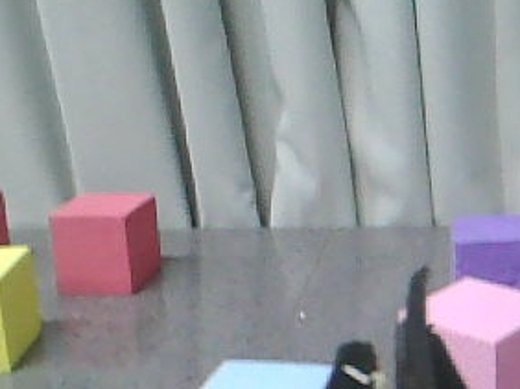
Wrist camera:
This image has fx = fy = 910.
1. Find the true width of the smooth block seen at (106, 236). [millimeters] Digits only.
78
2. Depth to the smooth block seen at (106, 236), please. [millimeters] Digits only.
663
